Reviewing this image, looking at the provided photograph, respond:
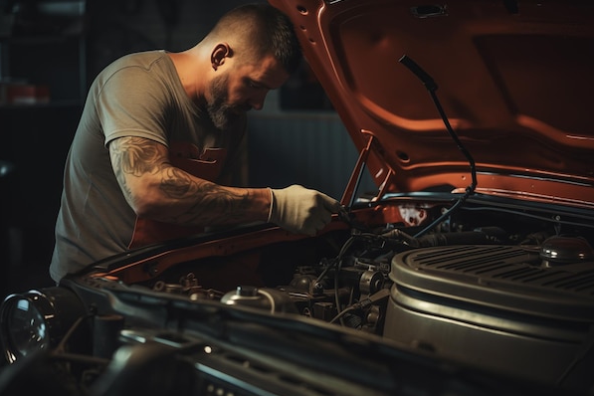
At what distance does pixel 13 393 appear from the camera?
112 cm

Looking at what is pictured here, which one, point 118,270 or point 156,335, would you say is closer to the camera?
point 156,335

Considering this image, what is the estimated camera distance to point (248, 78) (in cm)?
213

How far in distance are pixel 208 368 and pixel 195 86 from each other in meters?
1.09

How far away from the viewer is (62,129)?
5921 millimetres

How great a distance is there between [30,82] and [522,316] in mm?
5966

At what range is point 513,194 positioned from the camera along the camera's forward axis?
222cm

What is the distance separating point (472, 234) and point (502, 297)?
0.78 metres

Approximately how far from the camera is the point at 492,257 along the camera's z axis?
5.49 ft

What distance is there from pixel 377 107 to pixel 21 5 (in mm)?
4511

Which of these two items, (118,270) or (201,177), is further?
(201,177)

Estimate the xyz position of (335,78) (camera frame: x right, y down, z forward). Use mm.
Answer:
(110, -338, 2229)

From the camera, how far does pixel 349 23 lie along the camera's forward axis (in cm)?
205

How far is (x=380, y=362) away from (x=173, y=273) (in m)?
0.79

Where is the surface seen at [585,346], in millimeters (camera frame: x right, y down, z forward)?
(462, 238, 1263)

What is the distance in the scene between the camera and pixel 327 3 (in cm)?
198

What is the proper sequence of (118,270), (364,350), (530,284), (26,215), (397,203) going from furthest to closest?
(26,215) > (397,203) > (118,270) > (530,284) > (364,350)

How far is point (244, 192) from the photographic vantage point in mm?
1991

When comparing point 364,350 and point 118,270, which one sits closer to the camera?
point 364,350

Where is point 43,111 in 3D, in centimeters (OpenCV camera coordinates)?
(-185, -63, 576)

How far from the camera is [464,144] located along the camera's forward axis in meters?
2.24

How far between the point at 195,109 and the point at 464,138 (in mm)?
751

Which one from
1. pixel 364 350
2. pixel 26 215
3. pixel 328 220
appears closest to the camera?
pixel 364 350
